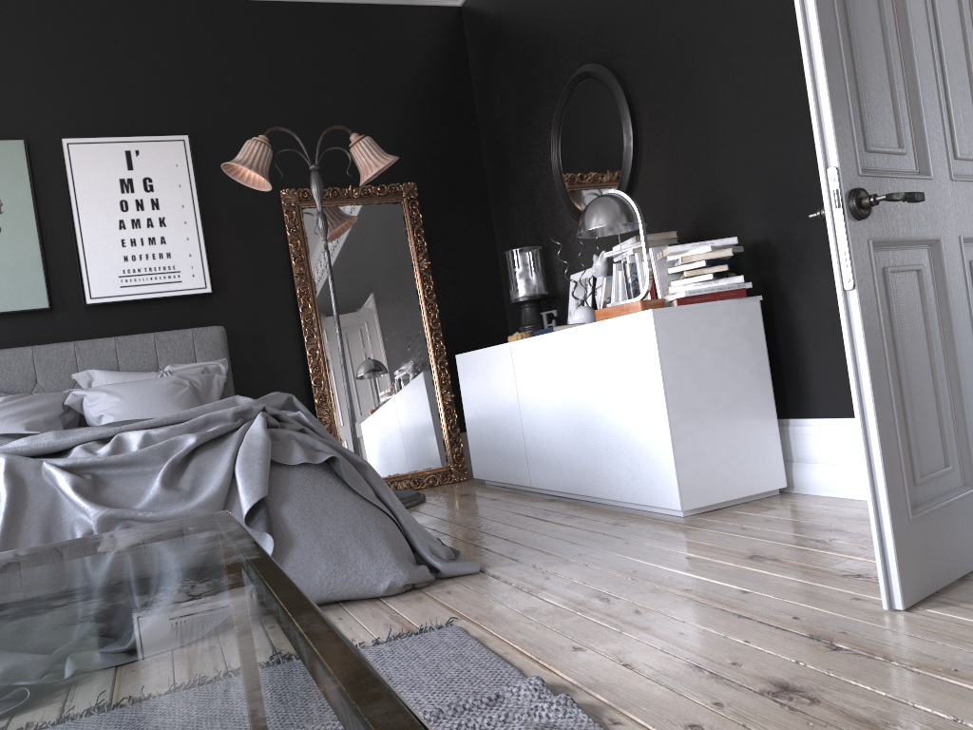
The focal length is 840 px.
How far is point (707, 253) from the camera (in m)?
3.759
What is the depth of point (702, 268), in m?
3.748
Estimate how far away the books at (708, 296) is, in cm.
372.6
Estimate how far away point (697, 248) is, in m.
3.747
